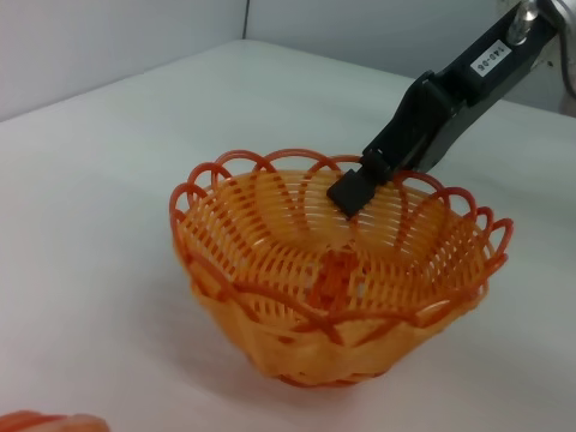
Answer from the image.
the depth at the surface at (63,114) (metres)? Approximately 0.540 m.
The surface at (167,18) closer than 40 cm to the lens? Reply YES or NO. NO.
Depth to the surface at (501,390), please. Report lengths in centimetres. Approximately 32.6 cm.
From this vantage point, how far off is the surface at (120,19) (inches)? Approximately 23.7 in.
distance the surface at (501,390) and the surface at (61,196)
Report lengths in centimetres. Approximately 26.3 cm.
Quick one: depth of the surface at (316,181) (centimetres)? Approximately 37.0 cm.
